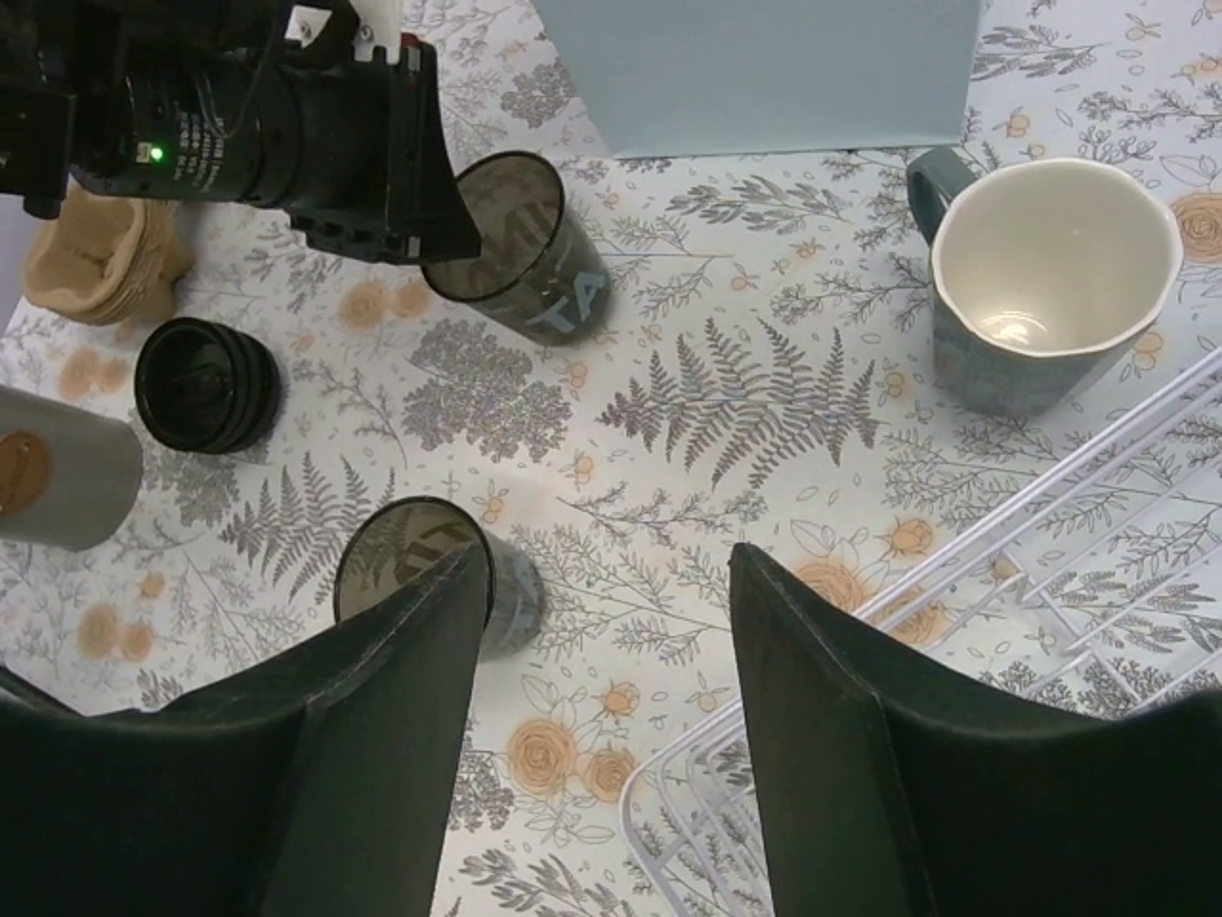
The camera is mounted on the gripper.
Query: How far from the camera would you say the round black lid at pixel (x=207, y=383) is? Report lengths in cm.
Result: Approximately 51.2 cm.
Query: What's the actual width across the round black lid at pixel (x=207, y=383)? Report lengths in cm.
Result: Roughly 9.6 cm.
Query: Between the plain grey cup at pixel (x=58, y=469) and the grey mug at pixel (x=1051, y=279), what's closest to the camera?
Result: The grey mug.
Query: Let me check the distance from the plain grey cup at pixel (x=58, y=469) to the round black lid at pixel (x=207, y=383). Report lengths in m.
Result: Best guess: 0.114 m.
